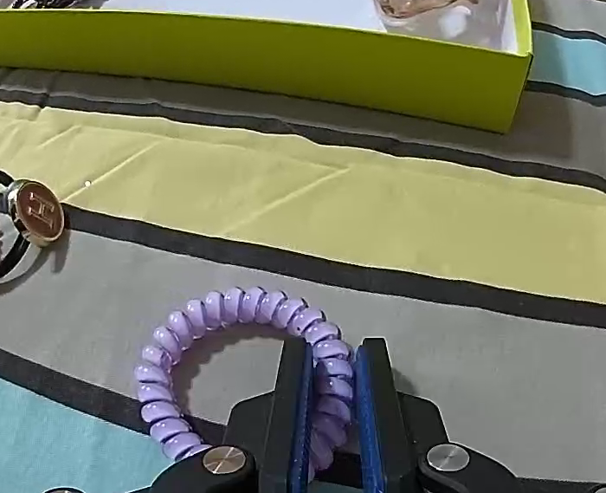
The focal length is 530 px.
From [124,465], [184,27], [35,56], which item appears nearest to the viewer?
[124,465]

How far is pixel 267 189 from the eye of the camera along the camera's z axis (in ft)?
0.534

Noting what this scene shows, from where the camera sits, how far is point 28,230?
142 mm

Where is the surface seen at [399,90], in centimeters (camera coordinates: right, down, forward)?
(3.2, -5.2, 17.2)

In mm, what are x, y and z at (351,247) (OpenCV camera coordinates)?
(14, 0, 150)

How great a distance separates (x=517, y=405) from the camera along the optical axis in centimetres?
12.1

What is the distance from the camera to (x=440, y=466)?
72mm

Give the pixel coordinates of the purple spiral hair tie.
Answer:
(228, 360)

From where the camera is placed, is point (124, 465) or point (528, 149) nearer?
point (124, 465)

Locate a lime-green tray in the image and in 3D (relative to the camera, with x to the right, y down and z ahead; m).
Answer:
[245,52], at (-0.020, -0.066, 0.174)

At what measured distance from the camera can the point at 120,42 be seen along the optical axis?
0.596 ft

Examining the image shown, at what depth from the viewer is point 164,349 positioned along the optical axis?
0.421 feet

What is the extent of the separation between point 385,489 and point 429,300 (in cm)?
7.6

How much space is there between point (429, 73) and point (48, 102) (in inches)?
5.79

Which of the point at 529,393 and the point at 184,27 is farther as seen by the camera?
the point at 184,27

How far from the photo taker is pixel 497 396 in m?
0.123

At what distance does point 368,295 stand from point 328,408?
37 mm

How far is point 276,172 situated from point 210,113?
0.039 metres

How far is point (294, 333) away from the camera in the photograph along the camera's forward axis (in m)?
0.132
